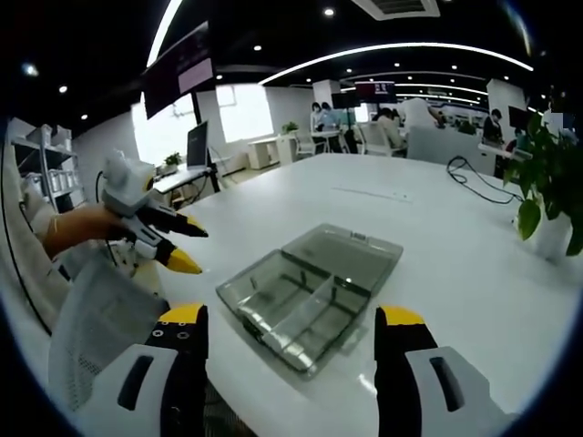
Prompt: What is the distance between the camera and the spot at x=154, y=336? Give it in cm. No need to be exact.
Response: About 8 cm

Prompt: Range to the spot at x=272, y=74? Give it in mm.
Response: About 4404 mm

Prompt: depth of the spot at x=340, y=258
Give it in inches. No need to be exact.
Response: About 11 in

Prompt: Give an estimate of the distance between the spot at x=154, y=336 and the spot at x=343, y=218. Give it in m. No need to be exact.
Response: About 0.42 m

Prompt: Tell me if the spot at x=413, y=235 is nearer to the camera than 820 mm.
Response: Yes

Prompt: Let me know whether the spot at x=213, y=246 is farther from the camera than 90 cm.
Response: No

